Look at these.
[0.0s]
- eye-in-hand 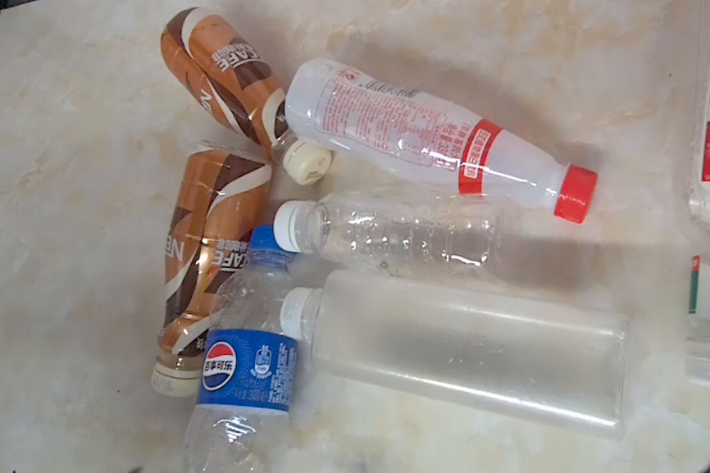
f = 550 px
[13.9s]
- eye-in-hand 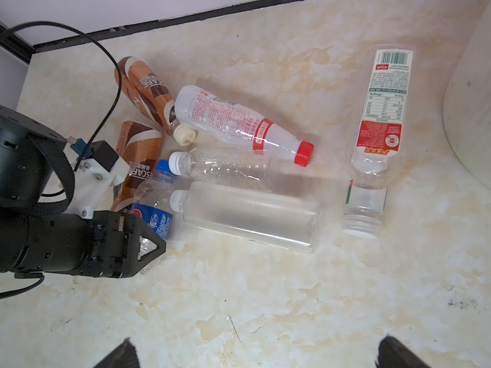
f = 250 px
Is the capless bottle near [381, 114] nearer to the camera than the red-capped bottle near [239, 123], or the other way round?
The capless bottle.
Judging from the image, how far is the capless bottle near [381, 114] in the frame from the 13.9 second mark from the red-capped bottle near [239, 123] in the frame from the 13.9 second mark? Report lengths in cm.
16.9 cm.
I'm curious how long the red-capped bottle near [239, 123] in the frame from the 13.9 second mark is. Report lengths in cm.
20.3 cm.
